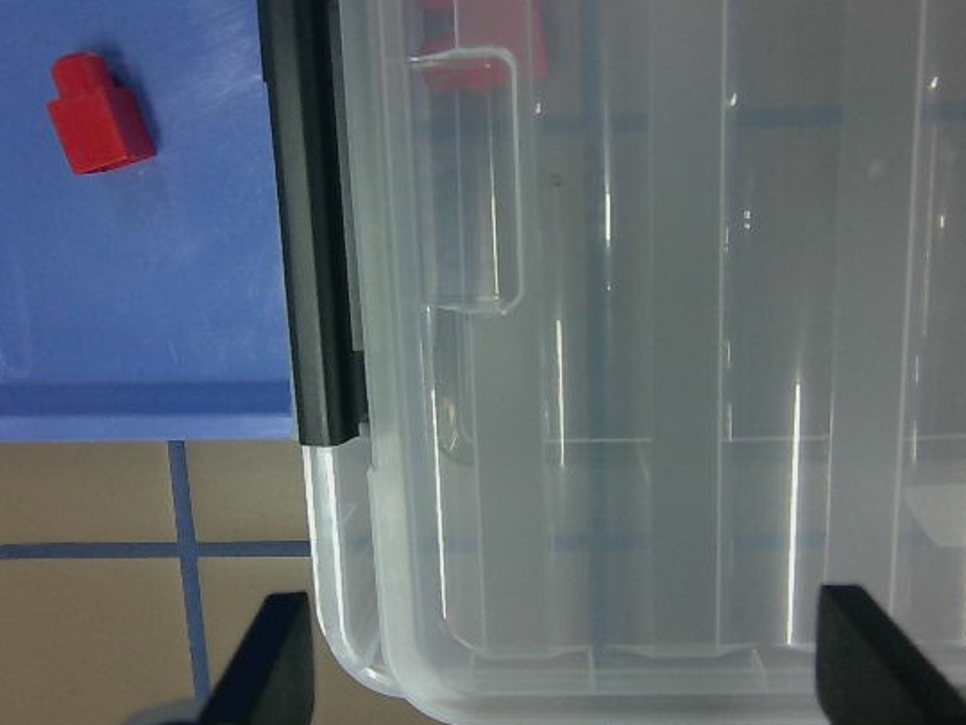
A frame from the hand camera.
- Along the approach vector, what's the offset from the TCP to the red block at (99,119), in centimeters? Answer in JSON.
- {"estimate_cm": 25.8}
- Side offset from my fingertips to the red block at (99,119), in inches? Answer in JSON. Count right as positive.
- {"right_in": -8.2}
